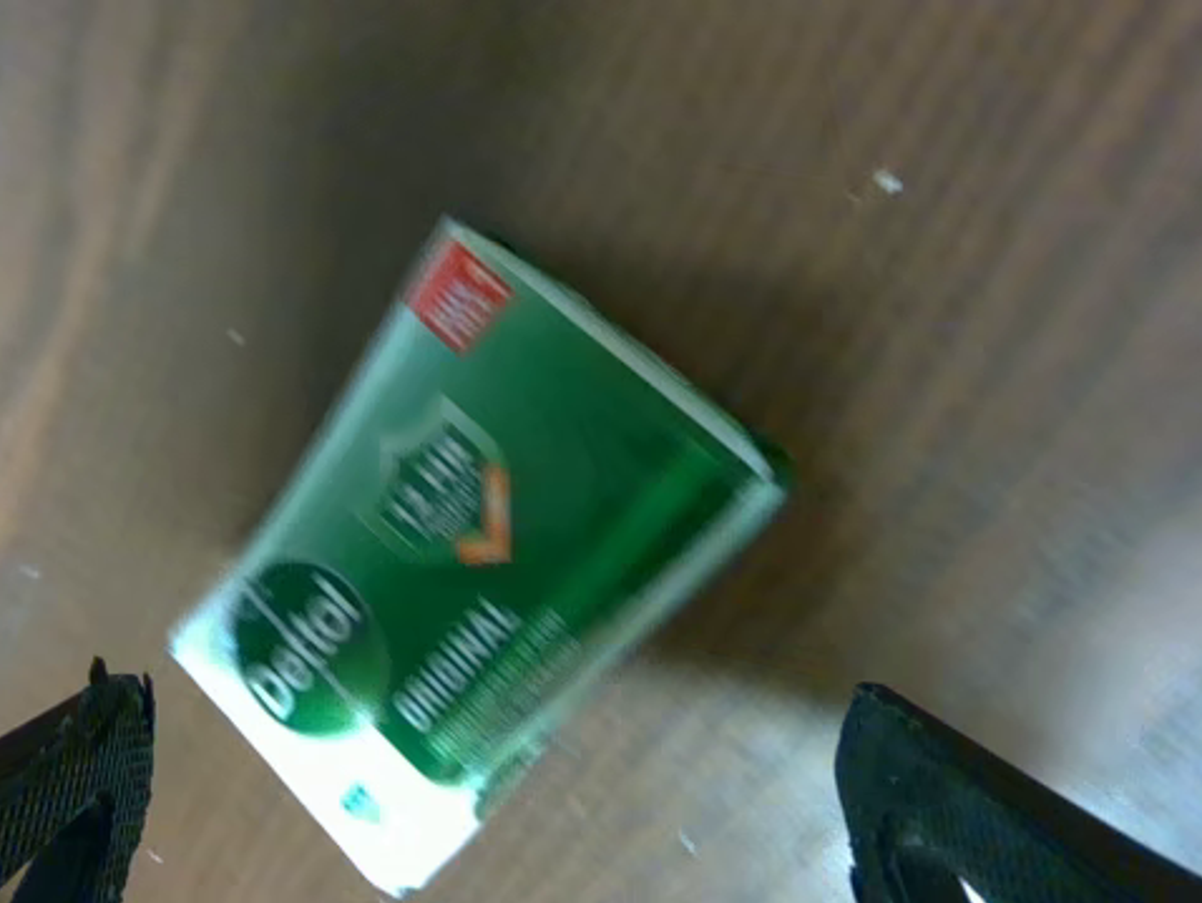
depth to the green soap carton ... 10.3 cm
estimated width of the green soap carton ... 5.0 cm
